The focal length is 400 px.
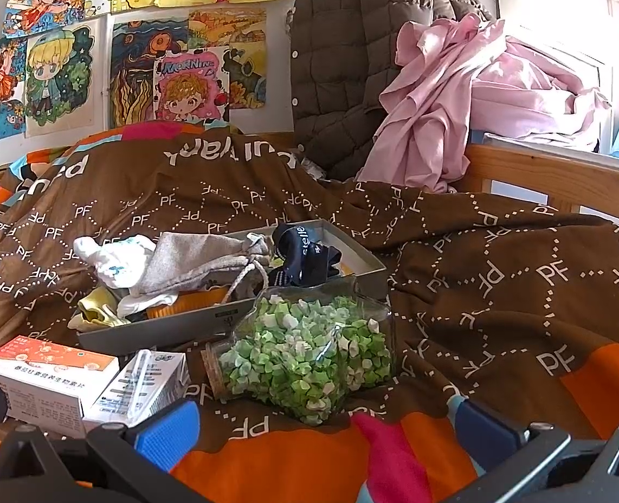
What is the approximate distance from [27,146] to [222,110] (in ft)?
2.327

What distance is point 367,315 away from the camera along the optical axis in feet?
1.146

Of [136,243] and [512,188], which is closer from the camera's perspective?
[136,243]

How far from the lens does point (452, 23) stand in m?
0.704

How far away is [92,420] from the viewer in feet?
0.872

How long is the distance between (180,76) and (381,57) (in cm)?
71.3

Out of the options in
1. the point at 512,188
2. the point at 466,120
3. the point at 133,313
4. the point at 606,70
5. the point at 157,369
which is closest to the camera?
the point at 157,369

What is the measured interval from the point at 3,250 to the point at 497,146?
2.840ft

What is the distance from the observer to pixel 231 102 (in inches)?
50.62

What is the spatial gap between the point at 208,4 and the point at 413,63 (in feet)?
2.787

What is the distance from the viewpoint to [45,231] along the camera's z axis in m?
0.645

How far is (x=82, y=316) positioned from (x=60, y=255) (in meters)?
0.316

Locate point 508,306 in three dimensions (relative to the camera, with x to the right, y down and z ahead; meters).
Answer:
(0.188, 0.048, 0.346)

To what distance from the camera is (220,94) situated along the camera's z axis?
126.5 cm

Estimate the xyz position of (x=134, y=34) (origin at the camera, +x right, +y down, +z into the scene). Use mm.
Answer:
(-590, -752, 1127)

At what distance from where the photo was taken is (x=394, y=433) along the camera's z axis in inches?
9.86

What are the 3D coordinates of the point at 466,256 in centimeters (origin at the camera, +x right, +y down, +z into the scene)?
(17.5, 0.2, 42.6)

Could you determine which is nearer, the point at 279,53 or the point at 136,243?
the point at 136,243

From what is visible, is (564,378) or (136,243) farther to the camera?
(136,243)

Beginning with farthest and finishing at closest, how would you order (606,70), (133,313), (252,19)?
(606,70) > (252,19) > (133,313)

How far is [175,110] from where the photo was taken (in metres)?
1.237

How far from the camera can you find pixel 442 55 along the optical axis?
2.279 feet

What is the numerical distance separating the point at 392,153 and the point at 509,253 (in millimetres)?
356
